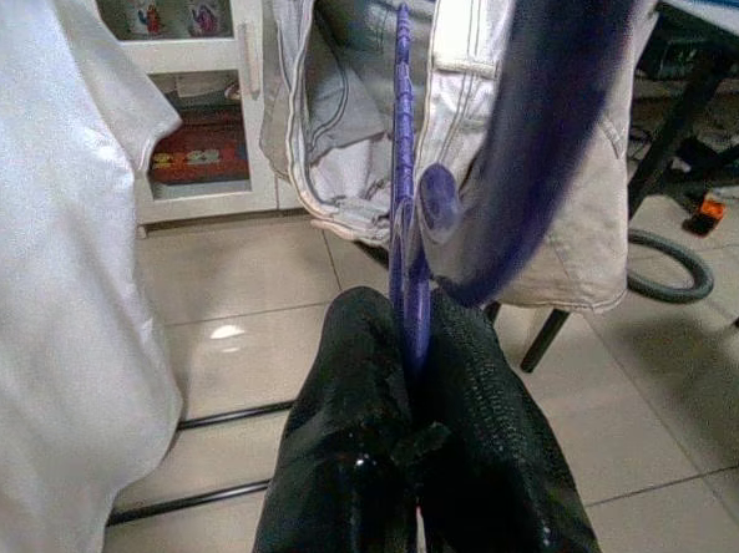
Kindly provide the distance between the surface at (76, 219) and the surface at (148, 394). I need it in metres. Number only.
0.327

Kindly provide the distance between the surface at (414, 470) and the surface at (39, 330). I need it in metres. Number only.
0.596

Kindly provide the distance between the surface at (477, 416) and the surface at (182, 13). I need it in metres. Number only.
1.194

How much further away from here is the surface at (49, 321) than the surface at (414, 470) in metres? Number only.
0.486

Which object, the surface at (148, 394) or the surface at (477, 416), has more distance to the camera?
surface at (148, 394)

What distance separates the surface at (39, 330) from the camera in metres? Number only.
0.535

